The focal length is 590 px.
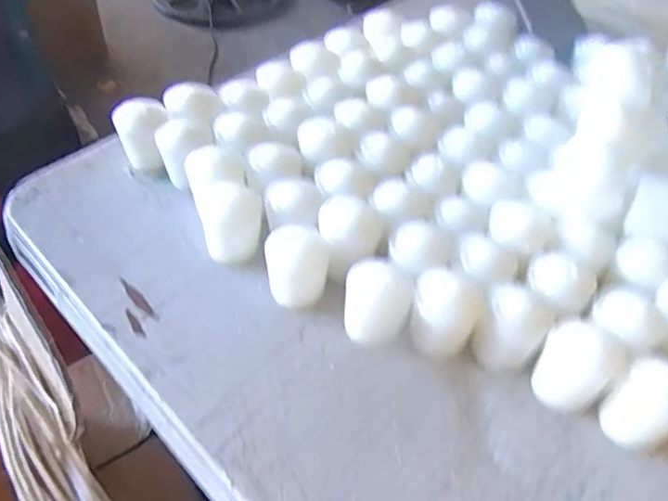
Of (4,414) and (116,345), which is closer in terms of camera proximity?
(116,345)

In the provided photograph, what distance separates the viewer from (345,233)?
361 mm

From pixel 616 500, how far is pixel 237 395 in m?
0.204

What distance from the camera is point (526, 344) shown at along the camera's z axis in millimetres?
322

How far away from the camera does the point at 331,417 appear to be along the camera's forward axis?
1.053 feet

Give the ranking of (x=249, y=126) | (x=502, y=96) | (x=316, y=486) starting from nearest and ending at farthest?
1. (x=316, y=486)
2. (x=249, y=126)
3. (x=502, y=96)

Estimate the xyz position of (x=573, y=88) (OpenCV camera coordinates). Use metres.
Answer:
(0.184, -0.124, 0.456)

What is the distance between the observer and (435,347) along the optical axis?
342 mm

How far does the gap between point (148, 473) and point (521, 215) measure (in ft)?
1.907

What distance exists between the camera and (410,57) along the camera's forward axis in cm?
47.6

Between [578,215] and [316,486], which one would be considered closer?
[316,486]

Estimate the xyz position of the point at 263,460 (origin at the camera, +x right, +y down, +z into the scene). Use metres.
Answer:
(-0.037, 0.110, 0.306)

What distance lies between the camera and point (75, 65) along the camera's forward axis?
66.74 inches

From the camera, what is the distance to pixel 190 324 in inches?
13.94

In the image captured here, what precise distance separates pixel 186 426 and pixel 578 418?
21.7cm

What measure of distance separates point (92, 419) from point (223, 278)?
489mm

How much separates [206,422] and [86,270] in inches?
5.37

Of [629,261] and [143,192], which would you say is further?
[143,192]

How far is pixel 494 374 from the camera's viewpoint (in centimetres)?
34.2

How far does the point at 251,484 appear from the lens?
300mm

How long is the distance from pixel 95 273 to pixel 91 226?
0.128 ft

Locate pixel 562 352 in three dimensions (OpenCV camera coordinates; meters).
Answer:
(0.125, 0.055, 0.324)

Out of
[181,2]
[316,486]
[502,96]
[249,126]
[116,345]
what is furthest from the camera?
[181,2]
